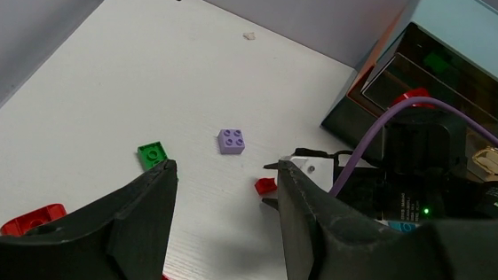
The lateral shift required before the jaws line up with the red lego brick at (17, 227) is 9 inches left.
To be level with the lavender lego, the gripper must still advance 9 inches.
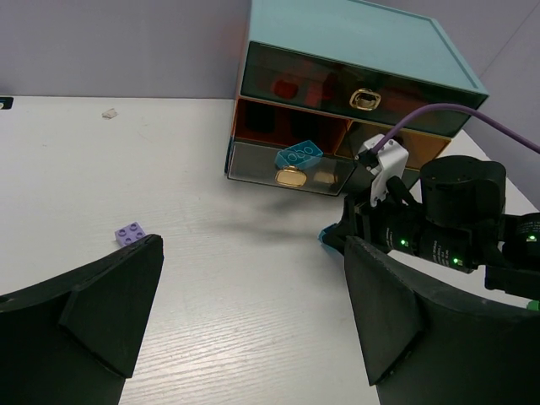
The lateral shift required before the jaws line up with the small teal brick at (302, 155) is 2 inches right.
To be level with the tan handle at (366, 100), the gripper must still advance 12 inches.
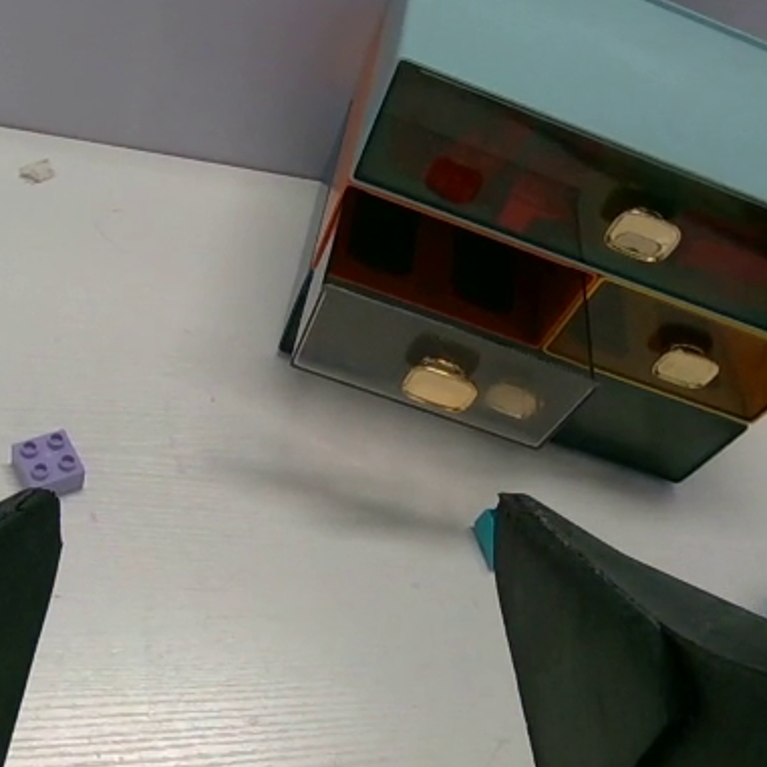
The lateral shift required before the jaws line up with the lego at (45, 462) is 6 inches left.
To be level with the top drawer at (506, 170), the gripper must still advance 12 inches.
